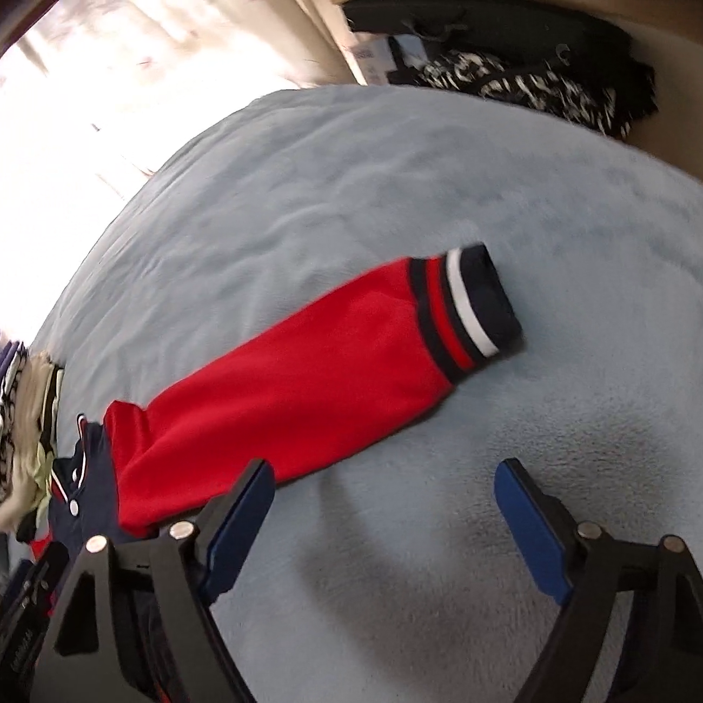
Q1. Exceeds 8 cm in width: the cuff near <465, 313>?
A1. No

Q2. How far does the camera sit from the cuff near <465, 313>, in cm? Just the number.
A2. 13.8

